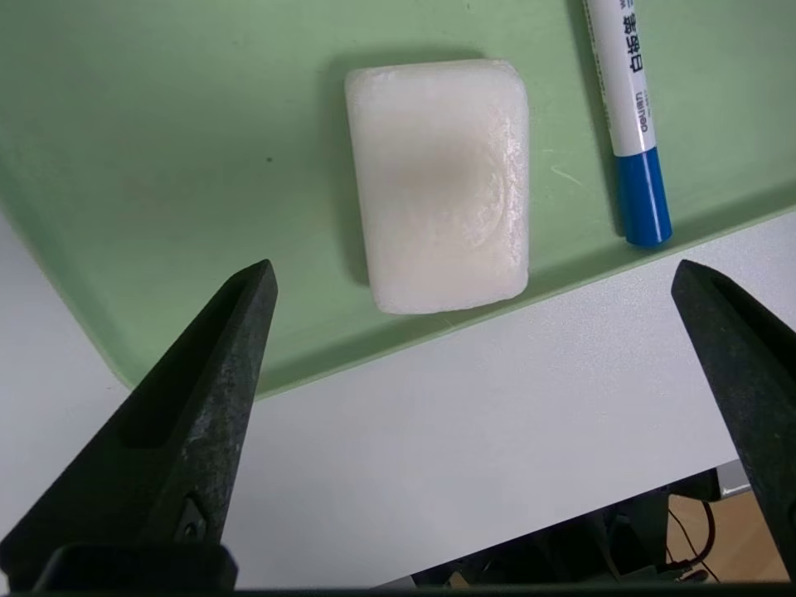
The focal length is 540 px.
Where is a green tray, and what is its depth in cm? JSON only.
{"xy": [142, 114], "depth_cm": 18.6}
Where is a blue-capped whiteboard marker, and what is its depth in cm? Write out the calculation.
Position in the image: (639, 189)
Opposite edges: (609, 125), (651, 118)
Size in the image = sqrt((651 - 609)**2 + (125 - 118)**2) = 43 px
Physical size ~ 1.5 cm
Distance from the camera = focal length * physical size / size in the image = 540 * 1.5 / 43 = 18.8 cm
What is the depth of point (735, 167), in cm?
22.1
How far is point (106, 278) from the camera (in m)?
0.206
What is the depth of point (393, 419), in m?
0.250
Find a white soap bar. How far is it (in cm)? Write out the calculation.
Position in the image: (437, 114)
Opposite edges: (433, 63), (457, 308)
Size in the image = sqrt((457 - 433)**2 + (308 - 63)**2) = 246 px
Physical size ~ 8.4 cm
Distance from the camera = focal length * physical size / size in the image = 540 * 8.4 / 246 = 18.4 cm
